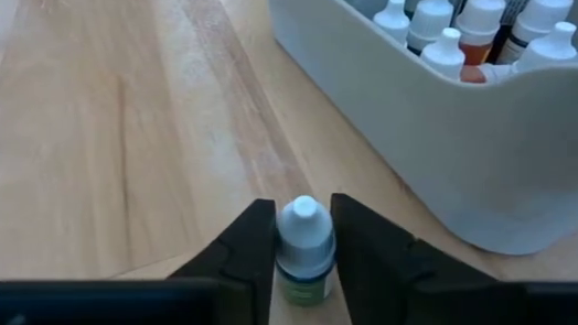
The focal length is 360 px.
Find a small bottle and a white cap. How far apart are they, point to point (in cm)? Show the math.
Small bottle: pixel (547, 10), depth ≈ 14.2 cm
White cap: pixel (483, 10), depth ≈ 14.8 cm
Offset across the image ≈ 2.3 cm
Depth offset = 14.8 - 14.2 = 0.6 cm
Distance = sqrt(offset across the image^2 + depth offset^2) = sqrt(2.3^2 + 0.6^2) = 2.4 cm
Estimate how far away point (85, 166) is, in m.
0.162
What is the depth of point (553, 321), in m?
0.036
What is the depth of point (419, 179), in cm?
13.3
